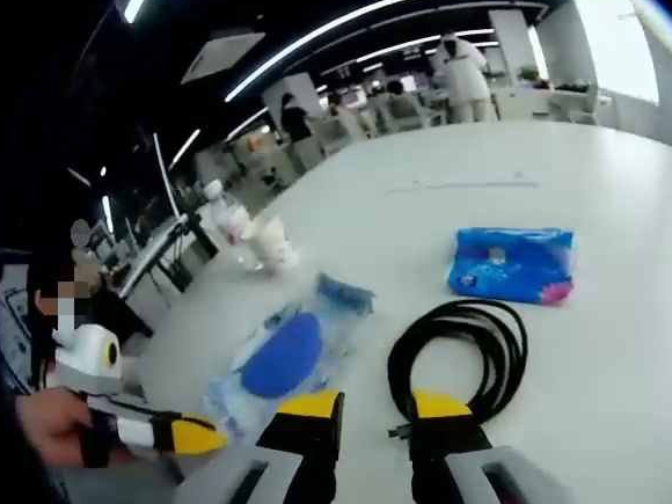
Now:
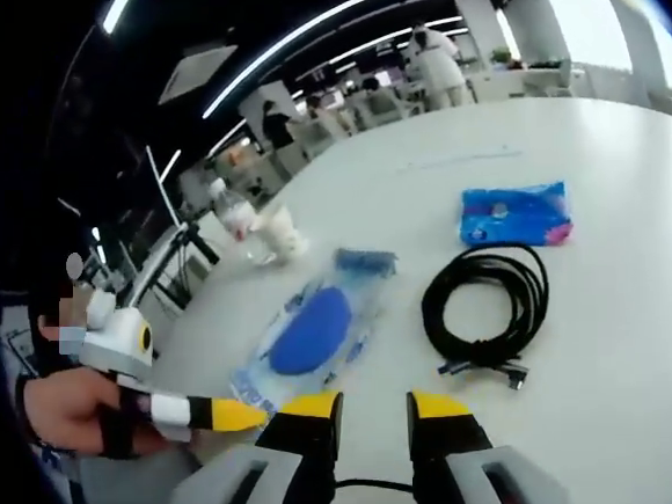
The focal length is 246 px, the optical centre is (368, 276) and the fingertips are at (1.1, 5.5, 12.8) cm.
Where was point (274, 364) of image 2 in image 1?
[244, 382]
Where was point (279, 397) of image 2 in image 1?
[246, 416]
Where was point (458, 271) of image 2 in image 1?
[432, 325]
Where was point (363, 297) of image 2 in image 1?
[337, 330]
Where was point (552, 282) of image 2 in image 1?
[534, 348]
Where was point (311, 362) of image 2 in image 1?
[278, 387]
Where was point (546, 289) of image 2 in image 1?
[524, 356]
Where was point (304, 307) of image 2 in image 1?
[280, 328]
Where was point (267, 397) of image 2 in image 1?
[233, 415]
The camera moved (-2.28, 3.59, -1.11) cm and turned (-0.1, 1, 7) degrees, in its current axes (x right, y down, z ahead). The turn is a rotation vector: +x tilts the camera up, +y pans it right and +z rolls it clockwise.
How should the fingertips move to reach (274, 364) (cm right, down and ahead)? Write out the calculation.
Match in image 1: (244, 382)
Lens distortion: too large to triangulate
Estimated depth ≈ 23.0 cm
Right of the camera ≈ -9.7 cm
Down from the camera ≈ 9.1 cm
From the fingertips = (right, down, depth) - fingertips = (-9.7, 9.1, 23.0) - (1.1, 5.5, 12.8) = (-10.8, 3.6, 10.2) cm
Is that point where the fingertips would close? no
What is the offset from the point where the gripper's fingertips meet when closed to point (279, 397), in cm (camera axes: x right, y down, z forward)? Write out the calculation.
Match in image 1: (246, 416)
Lens distortion: too large to triangulate
Estimated depth ≈ 19.9 cm
Right of the camera ≈ -8.2 cm
Down from the camera ≈ 11.4 cm
From the fingertips = (right, down, depth) - fingertips = (-8.2, 11.4, 19.9) - (1.1, 5.5, 12.8) = (-9.3, 5.9, 7.1) cm
Is that point where the fingertips would close? no
